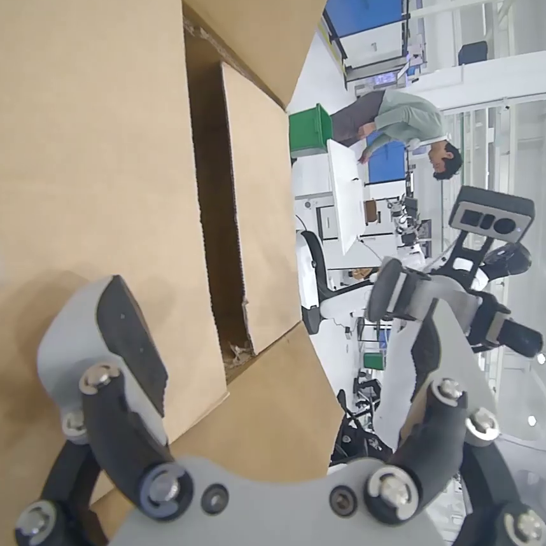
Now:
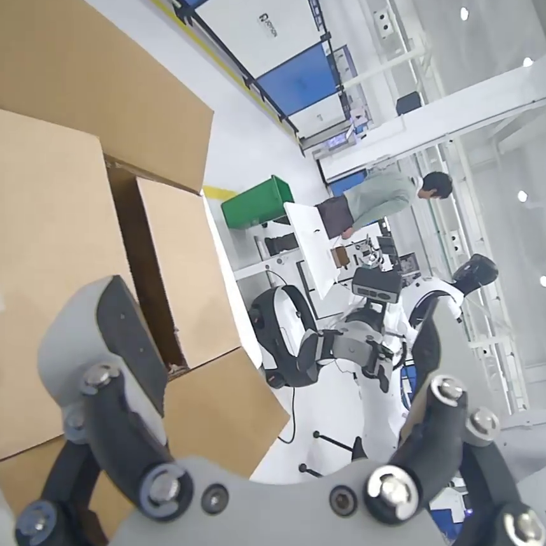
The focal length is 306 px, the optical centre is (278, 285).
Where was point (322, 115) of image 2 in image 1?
[378, 45]
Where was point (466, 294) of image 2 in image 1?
[491, 279]
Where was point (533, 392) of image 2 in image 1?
[505, 377]
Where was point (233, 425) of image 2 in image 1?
[298, 432]
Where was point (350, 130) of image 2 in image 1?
[404, 69]
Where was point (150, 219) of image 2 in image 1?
[232, 134]
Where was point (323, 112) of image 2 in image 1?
[379, 41]
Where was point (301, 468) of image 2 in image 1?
hidden
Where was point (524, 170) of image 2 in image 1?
out of view
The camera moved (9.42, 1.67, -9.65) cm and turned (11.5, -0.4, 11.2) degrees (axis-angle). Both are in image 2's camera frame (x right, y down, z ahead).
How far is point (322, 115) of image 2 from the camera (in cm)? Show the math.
Same point in image 1: (378, 45)
Lens distortion: too large to triangulate
Depth by eye ≈ 475.5 cm
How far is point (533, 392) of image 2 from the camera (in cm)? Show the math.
Same point in image 1: (505, 377)
Lens distortion: too large to triangulate
Depth by eye ≈ 569.6 cm
